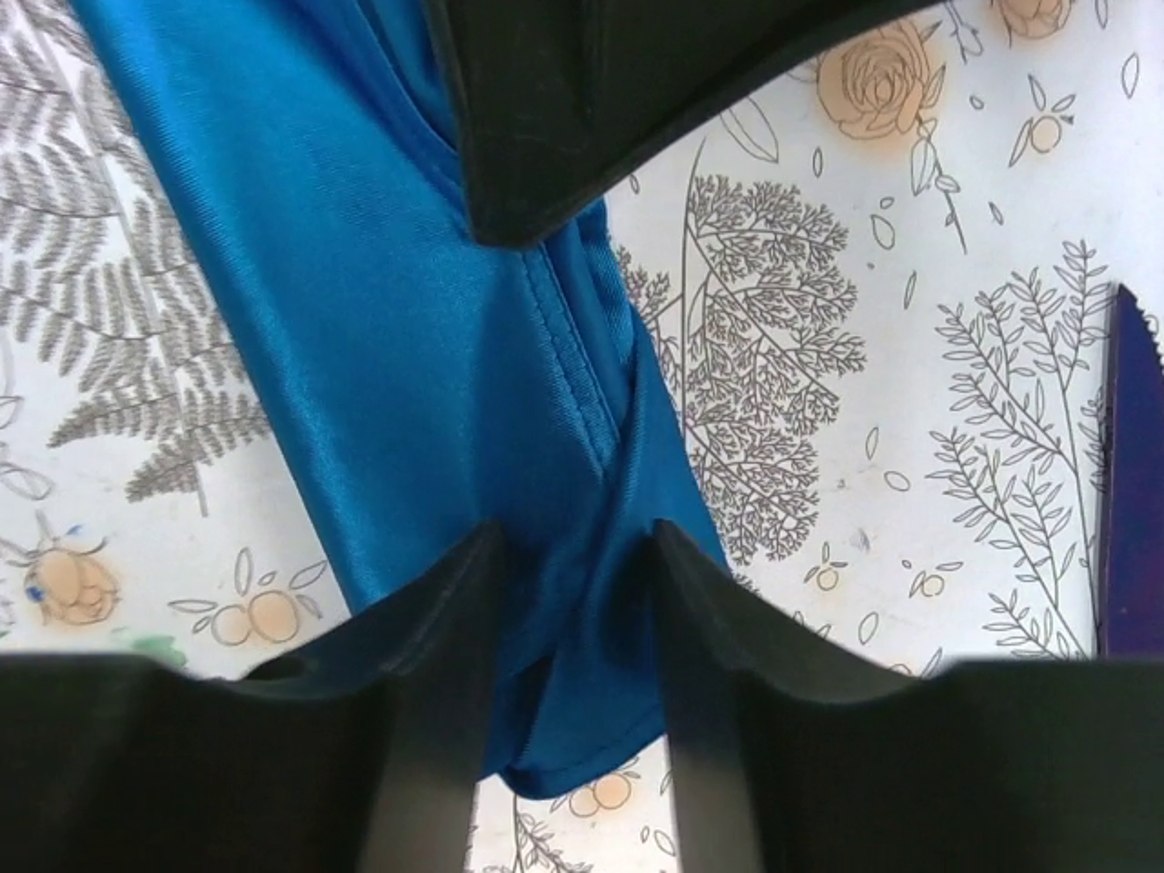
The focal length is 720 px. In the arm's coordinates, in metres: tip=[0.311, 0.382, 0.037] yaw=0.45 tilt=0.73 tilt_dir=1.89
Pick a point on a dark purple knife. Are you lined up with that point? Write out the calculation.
Dark purple knife: pixel (1133, 499)
Spot straight below the gripper: (576, 536)
Error right in the picture ≈ 0.144 m
Error up in the picture ≈ 0.001 m
Picture right, in the arm's axes = (cos(yaw), sin(yaw)) = (cos(0.45), sin(0.45)) = (0.900, 0.435)
Picture up, in the arm's axes = (-sin(yaw), cos(yaw)) = (-0.435, 0.900)
Move = error right × picture right + error up × picture up = 0.144 × (0.900, 0.435) + 0.001 × (-0.435, 0.900) = (0.129, 0.064) m
Goal = tip + move = (0.311, 0.382) + (0.129, 0.064) = (0.440, 0.446) m
Distance to move = √(0.129² + 0.064²) = 0.144 m
Lined up (within 0.02 m)? 0.144 ≥ 0.02, so no
